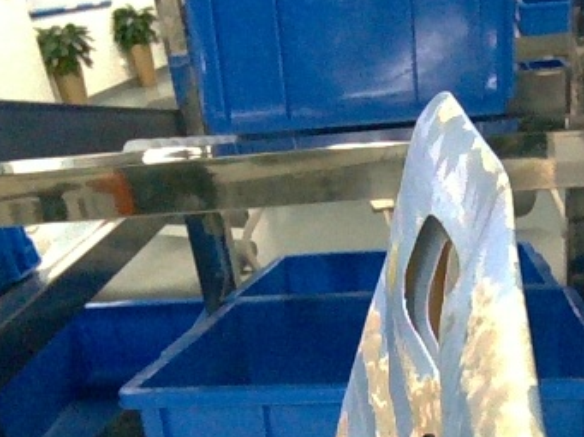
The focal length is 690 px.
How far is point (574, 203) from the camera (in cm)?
107.9
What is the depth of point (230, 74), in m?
0.71
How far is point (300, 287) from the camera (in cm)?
121.2
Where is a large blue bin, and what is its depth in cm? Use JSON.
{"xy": [329, 33], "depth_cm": 68.4}
